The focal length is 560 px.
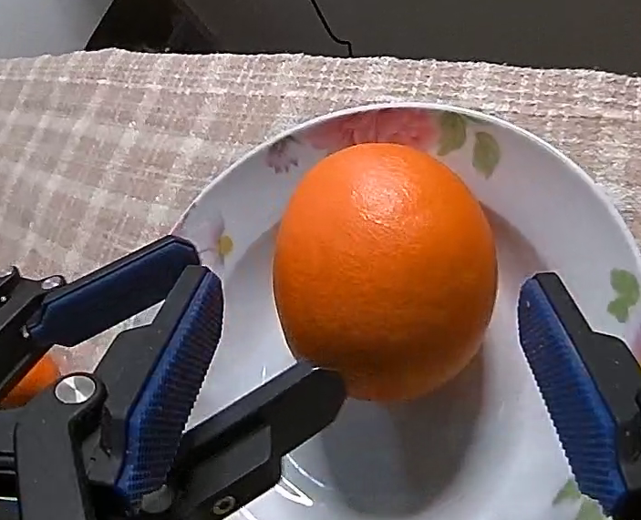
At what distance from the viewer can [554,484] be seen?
0.465 ft

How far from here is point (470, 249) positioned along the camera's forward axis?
14.1cm

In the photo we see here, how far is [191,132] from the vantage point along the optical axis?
279 mm

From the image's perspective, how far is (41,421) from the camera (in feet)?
0.242

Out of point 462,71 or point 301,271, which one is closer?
point 301,271

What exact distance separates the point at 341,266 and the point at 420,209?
24mm

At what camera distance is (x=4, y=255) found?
12.36 inches

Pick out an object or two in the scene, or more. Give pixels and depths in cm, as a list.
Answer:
- white flowered plate (563, 199): 15.9 cm
- large orange (386, 268): 13.5 cm

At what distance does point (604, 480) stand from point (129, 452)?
2.63 inches

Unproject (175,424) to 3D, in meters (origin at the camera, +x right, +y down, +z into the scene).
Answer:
(-0.025, 0.029, 0.092)

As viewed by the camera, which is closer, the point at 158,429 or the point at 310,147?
the point at 158,429

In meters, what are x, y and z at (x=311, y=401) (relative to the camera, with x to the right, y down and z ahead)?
(-0.002, 0.031, 0.119)

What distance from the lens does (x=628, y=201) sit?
6.98 inches

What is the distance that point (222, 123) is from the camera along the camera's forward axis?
10.69 inches

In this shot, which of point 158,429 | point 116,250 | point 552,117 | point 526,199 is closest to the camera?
point 158,429

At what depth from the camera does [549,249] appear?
16.4 centimetres

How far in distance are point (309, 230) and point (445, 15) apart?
53.1 cm

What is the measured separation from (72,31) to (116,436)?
2.090 ft
